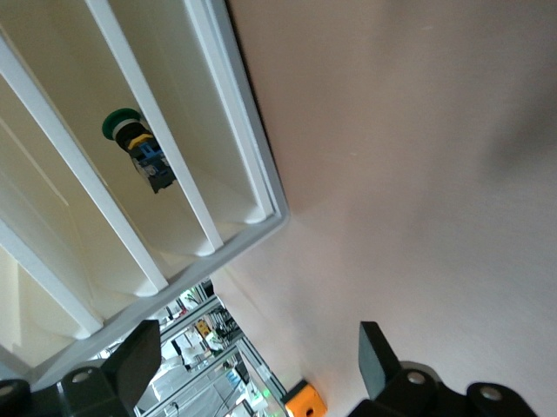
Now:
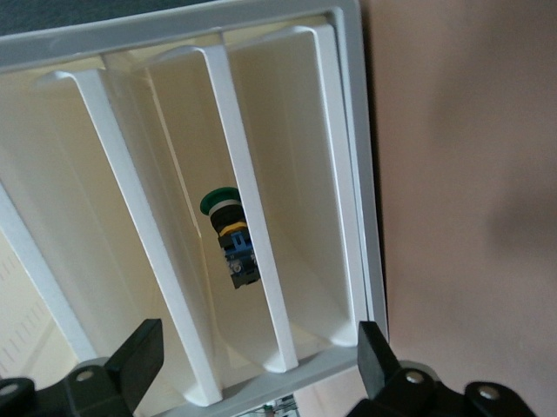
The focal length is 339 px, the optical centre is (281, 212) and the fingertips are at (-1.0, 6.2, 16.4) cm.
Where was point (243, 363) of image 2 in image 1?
[177, 259]
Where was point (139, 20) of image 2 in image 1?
out of view
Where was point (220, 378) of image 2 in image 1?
[163, 272]
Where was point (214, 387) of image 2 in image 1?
[161, 277]
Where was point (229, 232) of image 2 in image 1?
[136, 144]
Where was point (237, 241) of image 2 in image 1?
[145, 150]
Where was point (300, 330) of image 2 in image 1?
[219, 223]
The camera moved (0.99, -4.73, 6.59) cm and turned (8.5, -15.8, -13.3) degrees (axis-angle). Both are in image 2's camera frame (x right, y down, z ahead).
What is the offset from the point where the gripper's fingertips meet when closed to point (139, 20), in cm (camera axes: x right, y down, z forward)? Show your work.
Match in image 1: out of view, so can't triangulate
Estimated depth ~ 16.4 cm
Right of the camera = (x - centre x) * depth / focal length = (139 - 281) * 16.4 / 339 = -6.9 cm
Down from the camera = (y - centre y) * depth / focal length = (20 - 212) * 16.4 / 339 = -9.3 cm
From the fingertips = (right, down, depth) - fingertips = (-6.9, -9.3, 16.4) - (-1.0, 6.2, 16.4) = (-5.9, -15.5, 0.0) cm
Would closing now pinch that exact spot? no
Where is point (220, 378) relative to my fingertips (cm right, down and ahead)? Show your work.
Match in image 1: (163, 272)
Lens distortion: small
Without the rotation = (163, 272) rotated by (-8.5, 15.8, 13.3) degrees = (242, 302)
Parallax in y = 302 - 378 = -76 px
Pixels from centre = 302 - 212 = 90 px
Depth = (focal length * move down - pixels from centre * move ahead) / parallax = (339 * (-4.73) - 90 * 6.59) / (-76) = (-1603.47 - 593.1) / (-76) = -2196.57 / (-76) = 28.9 cm
Right of the camera ~ -5.2 cm
Down from the camera ~ 14.3 cm
From the fingertips = (right, down, depth) - fingertips = (-5.2, 14.3, 28.9) - (-1.0, 6.2, 16.4) = (-4.2, 8.1, 12.5) cm
Would closing now pinch that exact spot? no
